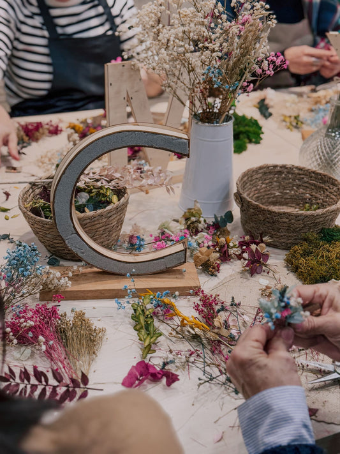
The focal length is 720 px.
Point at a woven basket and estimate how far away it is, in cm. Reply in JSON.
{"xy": [88, 221], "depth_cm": 112.7}
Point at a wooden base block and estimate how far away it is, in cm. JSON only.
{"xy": [116, 283], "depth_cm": 112.4}
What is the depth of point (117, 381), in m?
0.978
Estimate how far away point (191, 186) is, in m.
1.322
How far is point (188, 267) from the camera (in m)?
1.164
